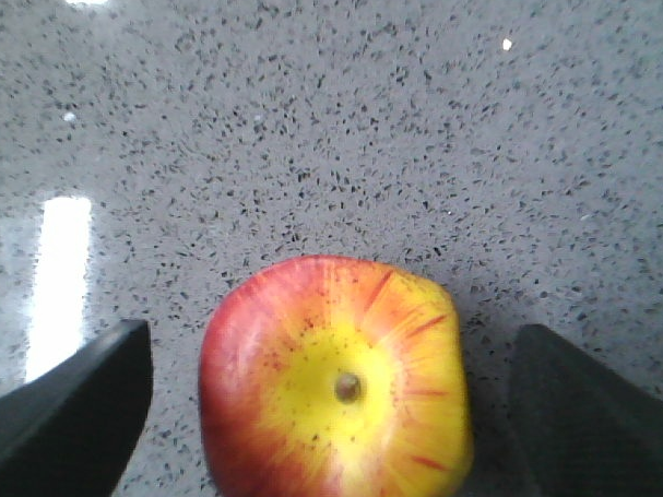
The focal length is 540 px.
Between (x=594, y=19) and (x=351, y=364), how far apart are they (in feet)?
0.562

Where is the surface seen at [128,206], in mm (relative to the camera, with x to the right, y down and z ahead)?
(-74, -15, 197)

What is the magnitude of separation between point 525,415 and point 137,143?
16.2cm

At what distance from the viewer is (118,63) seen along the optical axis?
0.209 metres

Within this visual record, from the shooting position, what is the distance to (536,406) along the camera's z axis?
4.03 inches

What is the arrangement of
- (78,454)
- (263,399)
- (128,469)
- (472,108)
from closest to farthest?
(78,454) → (263,399) → (128,469) → (472,108)

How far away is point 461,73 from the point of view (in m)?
0.202

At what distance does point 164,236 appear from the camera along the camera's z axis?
0.637 ft

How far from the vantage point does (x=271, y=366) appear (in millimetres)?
122

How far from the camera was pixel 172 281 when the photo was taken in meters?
0.191

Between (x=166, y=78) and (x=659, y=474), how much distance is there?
0.198m

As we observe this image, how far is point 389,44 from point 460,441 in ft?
0.490

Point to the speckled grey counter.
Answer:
[317, 125]

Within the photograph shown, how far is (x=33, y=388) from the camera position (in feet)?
0.286

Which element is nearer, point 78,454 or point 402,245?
point 78,454

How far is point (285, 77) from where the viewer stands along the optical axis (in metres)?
0.204

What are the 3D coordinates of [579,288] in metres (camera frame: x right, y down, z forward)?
(0.084, 0.014, 0.185)

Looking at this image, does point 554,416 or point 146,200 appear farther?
point 146,200
